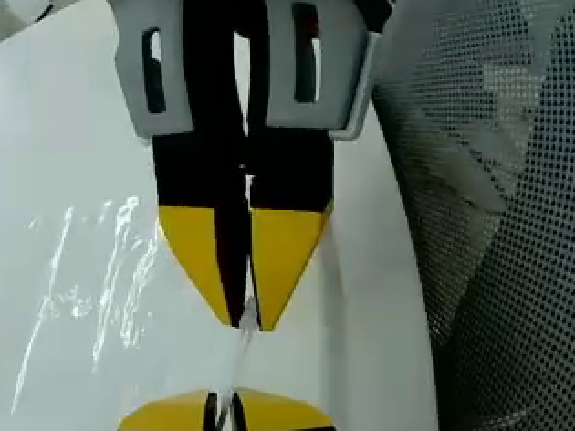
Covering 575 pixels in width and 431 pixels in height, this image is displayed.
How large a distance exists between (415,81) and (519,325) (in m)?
0.167

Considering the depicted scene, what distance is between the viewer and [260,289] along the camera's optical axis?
0.122m

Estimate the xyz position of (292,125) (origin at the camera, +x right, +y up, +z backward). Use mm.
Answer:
(2, 24, -103)

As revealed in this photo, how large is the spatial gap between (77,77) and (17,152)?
13.1 centimetres

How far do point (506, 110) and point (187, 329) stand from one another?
0.210 metres

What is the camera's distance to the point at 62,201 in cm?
28.9

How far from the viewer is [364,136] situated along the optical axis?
26.6cm

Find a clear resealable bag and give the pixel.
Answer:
(90, 296)

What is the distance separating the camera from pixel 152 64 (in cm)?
11.0

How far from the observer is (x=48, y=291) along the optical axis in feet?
0.784

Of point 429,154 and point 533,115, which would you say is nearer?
point 533,115

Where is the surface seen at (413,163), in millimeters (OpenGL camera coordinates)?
(86, 34, -250)

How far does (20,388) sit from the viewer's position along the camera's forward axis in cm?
19.7

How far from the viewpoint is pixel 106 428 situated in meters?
0.178

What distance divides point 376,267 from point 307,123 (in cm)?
12.8

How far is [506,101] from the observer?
0.171 metres

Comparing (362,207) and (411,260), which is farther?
(362,207)

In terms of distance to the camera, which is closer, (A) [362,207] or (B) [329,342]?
(B) [329,342]
